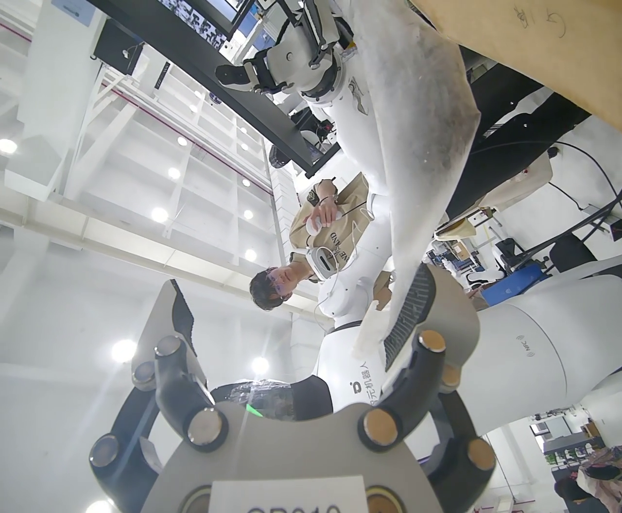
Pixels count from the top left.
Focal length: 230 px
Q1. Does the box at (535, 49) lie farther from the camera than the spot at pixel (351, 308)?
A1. no

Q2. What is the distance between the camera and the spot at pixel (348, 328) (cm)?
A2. roughly 49.0 centimeters

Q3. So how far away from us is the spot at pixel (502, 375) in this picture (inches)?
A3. roughly 14.5 inches

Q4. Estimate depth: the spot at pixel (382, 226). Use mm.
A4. roughly 544 millimeters

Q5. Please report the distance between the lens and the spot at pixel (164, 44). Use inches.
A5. roughly 19.6 inches

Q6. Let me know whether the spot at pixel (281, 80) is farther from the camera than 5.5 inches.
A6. yes

